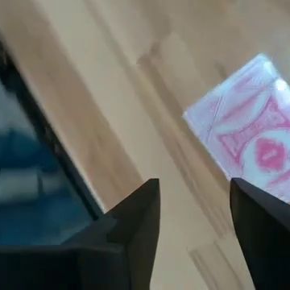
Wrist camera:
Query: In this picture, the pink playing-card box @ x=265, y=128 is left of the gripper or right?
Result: right
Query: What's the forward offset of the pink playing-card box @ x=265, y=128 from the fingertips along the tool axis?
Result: 6.9 centimetres
